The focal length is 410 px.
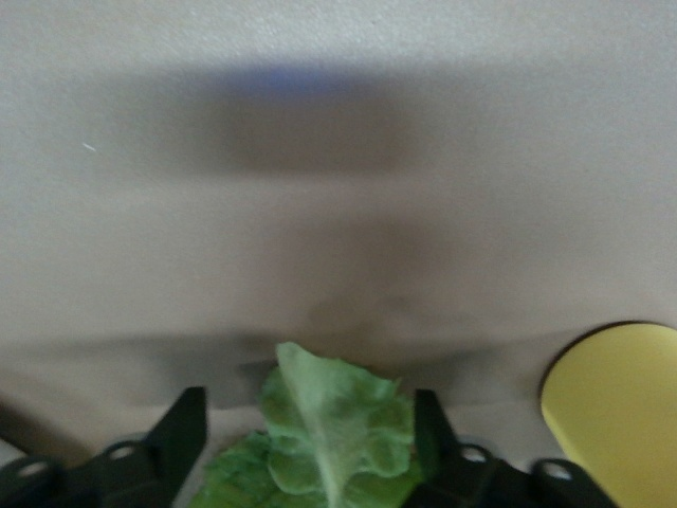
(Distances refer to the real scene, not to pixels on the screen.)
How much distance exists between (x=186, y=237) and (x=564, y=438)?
6.12 inches

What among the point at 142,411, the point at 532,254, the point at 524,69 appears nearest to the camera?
the point at 524,69

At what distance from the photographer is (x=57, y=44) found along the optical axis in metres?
0.117

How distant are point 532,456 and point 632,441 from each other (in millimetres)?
66

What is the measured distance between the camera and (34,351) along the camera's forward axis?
156 mm

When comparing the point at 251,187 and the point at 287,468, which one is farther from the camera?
the point at 287,468

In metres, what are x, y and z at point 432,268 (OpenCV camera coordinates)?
(0.032, 0.004, 0.145)

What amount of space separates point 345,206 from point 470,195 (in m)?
0.041

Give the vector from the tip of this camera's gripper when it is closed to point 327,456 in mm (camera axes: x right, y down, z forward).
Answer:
(6, 14, -14)

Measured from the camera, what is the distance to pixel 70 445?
173 millimetres

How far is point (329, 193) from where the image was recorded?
0.441 feet

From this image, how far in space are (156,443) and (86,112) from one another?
101 millimetres

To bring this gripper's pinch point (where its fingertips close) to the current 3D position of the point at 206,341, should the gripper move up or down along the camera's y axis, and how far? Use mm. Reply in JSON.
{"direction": "up", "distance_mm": 27}

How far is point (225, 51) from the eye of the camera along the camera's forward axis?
0.389 ft

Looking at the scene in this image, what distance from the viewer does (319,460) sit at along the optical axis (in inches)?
6.00

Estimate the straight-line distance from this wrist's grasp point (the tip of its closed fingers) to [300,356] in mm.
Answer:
27

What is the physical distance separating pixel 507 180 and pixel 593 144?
29mm

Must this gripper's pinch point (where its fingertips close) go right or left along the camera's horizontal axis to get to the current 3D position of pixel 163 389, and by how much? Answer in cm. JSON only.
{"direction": "left", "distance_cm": 6.0}

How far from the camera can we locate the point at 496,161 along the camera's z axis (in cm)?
13.1

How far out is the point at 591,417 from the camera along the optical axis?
0.453 ft

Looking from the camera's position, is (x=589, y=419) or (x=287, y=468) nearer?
(x=589, y=419)

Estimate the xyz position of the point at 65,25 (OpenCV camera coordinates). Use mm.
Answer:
(-79, -65, 116)

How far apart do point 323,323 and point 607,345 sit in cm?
10.5

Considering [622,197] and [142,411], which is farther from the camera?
[142,411]

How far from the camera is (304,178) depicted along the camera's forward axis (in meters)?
0.133

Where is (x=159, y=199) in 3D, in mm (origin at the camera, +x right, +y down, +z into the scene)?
(-60, -19, 134)

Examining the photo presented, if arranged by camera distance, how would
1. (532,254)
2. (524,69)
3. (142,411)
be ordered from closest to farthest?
(524,69), (532,254), (142,411)
